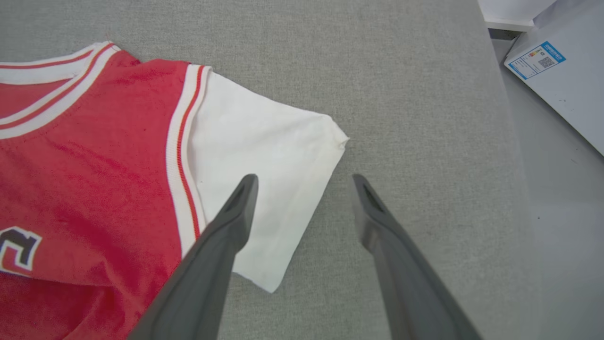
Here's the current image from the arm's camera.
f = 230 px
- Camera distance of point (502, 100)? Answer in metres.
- Roughly 0.238 metres from the viewpoint.
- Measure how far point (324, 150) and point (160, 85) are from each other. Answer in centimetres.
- ~13.9 centimetres
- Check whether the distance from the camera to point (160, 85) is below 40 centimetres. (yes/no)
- Yes.
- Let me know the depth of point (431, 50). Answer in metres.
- About 0.229 metres.
